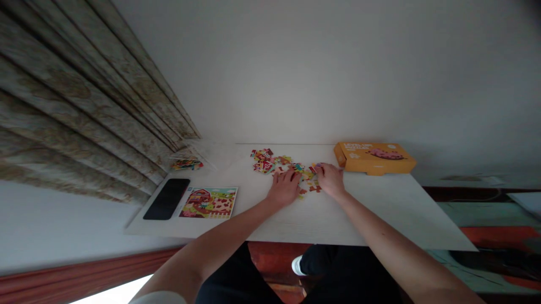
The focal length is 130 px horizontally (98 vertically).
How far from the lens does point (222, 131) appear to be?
1.962 ft

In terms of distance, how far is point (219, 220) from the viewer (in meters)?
0.379

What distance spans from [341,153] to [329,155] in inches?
3.60

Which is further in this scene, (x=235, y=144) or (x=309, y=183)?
(x=235, y=144)

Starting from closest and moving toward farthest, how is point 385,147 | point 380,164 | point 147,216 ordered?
point 147,216 < point 380,164 < point 385,147

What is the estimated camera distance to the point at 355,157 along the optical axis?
467mm

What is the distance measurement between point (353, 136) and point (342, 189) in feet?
1.288

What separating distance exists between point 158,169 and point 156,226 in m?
0.227

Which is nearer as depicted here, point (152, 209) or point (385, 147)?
point (152, 209)

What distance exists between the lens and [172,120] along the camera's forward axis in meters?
0.473

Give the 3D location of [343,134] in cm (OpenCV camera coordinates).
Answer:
(35.4, -11.2, 61.8)

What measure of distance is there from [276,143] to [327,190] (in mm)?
326

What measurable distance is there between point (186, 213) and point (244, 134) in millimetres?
434

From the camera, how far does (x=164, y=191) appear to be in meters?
0.462

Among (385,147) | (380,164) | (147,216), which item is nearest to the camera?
(147,216)

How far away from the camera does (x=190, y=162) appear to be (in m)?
0.519

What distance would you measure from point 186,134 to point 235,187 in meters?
0.374

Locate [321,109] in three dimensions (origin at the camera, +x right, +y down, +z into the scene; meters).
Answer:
(0.250, -0.265, 0.614)

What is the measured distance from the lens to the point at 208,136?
1.949ft

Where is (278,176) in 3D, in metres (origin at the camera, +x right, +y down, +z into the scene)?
(0.038, 0.115, 0.479)

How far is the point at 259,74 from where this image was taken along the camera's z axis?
0.600m

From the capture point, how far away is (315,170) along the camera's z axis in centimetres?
46.6
